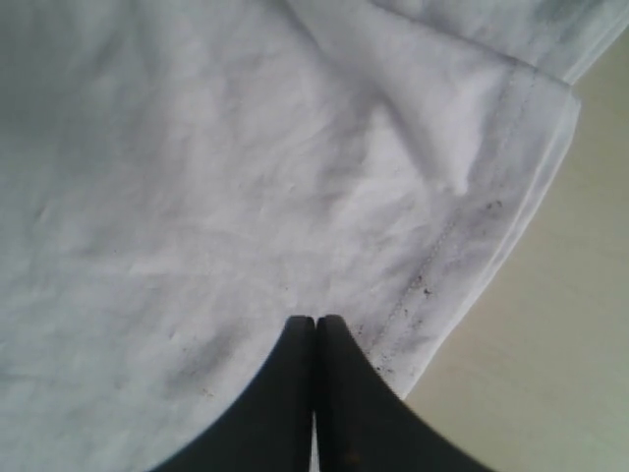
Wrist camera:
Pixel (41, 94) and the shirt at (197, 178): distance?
From pixel (41, 94) to the shirt at (197, 178) it is 7.1 cm.
